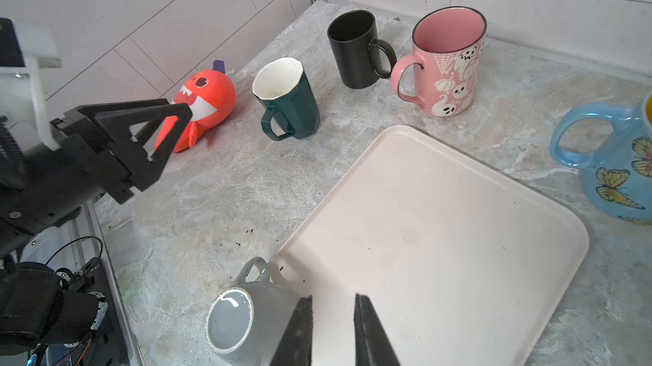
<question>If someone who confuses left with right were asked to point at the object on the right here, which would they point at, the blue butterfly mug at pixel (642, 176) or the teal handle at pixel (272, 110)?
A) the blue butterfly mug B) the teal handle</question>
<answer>B)</answer>
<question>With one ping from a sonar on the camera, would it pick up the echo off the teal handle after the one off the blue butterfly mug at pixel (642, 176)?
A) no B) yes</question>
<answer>B)</answer>
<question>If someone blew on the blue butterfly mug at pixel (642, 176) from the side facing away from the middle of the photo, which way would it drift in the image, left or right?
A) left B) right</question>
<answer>A)</answer>
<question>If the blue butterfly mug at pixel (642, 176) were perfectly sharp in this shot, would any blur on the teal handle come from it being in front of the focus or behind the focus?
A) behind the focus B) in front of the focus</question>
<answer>A)</answer>
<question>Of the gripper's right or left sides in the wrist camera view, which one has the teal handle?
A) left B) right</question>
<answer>A)</answer>
